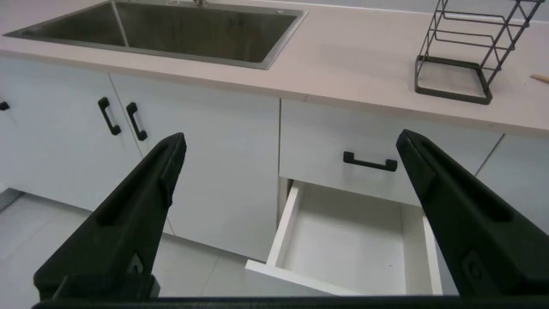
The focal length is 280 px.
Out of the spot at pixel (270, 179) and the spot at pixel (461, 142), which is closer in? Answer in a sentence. In the depth comparison of the spot at pixel (270, 179) and the spot at pixel (461, 142), the closer one is the spot at pixel (461, 142).
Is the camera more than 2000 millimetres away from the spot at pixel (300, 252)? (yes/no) no
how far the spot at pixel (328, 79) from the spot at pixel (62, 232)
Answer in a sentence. A straight line from the spot at pixel (328, 79) to the spot at pixel (62, 232) would be 1189 millimetres long.
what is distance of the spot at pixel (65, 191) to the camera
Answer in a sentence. The picture puts the spot at pixel (65, 191) at a depth of 1030 millimetres.
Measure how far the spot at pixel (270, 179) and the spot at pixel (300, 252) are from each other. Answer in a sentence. In the real scene, the spot at pixel (270, 179) and the spot at pixel (300, 252) are separated by 204 millimetres, point to point.
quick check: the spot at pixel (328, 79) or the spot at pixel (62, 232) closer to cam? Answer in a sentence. From the camera's viewpoint, the closer of the spot at pixel (328, 79) and the spot at pixel (62, 232) is the spot at pixel (328, 79).
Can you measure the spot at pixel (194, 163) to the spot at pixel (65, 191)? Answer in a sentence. The segment joining the spot at pixel (194, 163) and the spot at pixel (65, 191) has a length of 650 millimetres.
